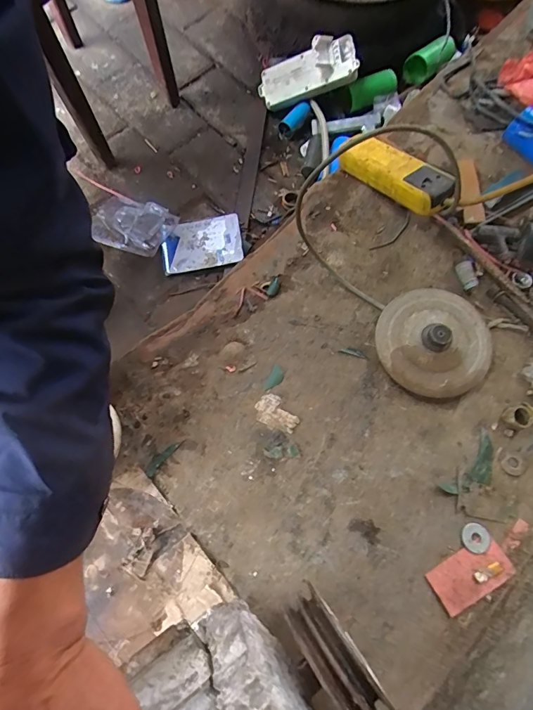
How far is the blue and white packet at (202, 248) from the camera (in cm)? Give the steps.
Opposite edges: (161, 252), (241, 237)
True size ≈ 15.2 cm
Size in pixels = √((241 - 161)² + (252 - 237)²) = 81 px
Focal length ≈ 400 px
Distance from the camera = focal length × true size / size in pixels = 400 × 15.2 / 81 = 75.1 cm
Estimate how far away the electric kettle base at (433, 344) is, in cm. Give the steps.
Opposite edges: (374, 344), (492, 344)
True size ≈ 14.7 cm
Size in pixels = 492 - 374 = 118 px
Distance from the camera = focal length × true size / size in pixels = 400 × 14.7 / 118 = 49.8 cm
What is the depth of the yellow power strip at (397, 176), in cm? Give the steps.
Opposite edges: (346, 150), (445, 200)
True size ≈ 15.7 cm
Size in pixels = √((445 - 346)² + (200 - 150)²) = 111 px
Distance from the camera = focal length × true size / size in pixels = 400 × 15.7 / 111 = 56.6 cm
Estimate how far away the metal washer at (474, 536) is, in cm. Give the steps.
Opposite edges: (475, 522), (475, 554)
True size ≈ 3.6 cm
Size in pixels = 554 - 522 = 32 px
Distance from the camera = focal length × true size / size in pixels = 400 × 3.6 / 32 = 45.0 cm
